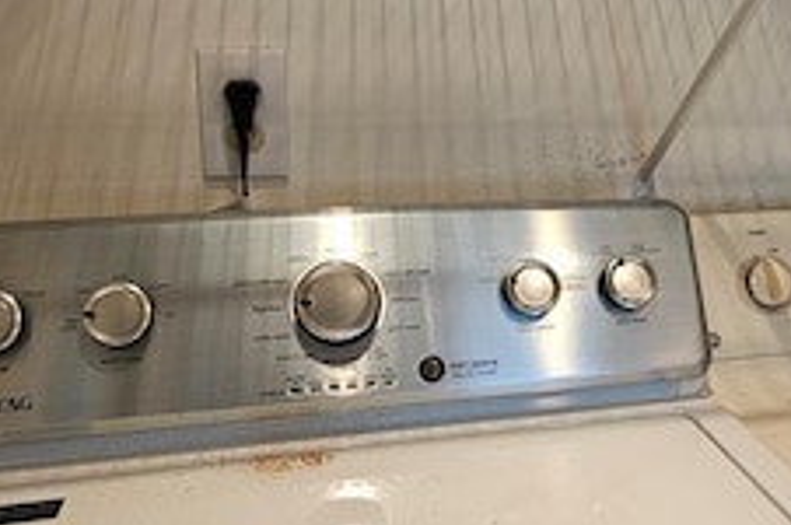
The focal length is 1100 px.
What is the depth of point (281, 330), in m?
0.834
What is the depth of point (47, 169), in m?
0.953
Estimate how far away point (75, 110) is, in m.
0.949
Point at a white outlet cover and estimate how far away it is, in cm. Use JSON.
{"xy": [218, 110], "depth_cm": 97.3}
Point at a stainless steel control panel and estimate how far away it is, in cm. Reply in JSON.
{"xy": [274, 323], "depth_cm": 83.4}
